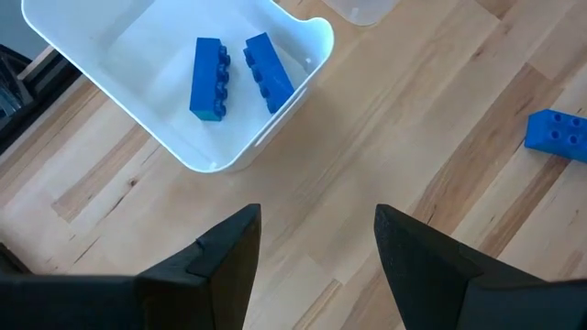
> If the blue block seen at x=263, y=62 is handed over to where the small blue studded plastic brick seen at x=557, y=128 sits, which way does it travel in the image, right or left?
right
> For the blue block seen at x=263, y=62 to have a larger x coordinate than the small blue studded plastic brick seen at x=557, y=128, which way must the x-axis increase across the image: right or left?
left
